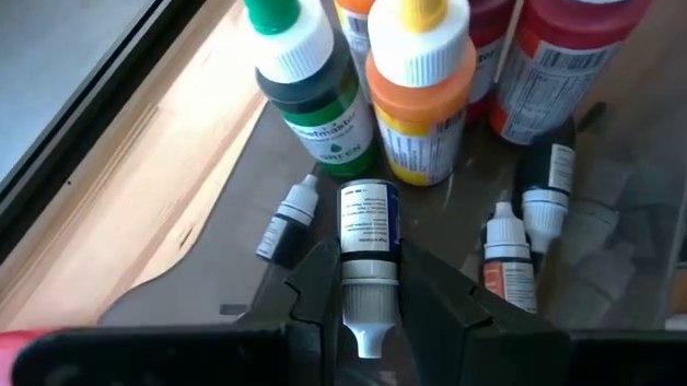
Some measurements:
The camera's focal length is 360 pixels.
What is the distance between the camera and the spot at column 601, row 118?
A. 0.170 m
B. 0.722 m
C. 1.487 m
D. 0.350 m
A. 0.170 m
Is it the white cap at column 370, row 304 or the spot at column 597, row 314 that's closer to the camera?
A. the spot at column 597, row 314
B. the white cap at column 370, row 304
B. the white cap at column 370, row 304
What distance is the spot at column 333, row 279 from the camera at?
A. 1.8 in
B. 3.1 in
B. 3.1 in
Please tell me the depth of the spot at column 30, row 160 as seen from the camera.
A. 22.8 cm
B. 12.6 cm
A. 22.8 cm
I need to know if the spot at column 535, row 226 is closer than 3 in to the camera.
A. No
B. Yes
A. No
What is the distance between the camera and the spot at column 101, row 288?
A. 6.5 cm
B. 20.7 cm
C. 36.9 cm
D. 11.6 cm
B. 20.7 cm
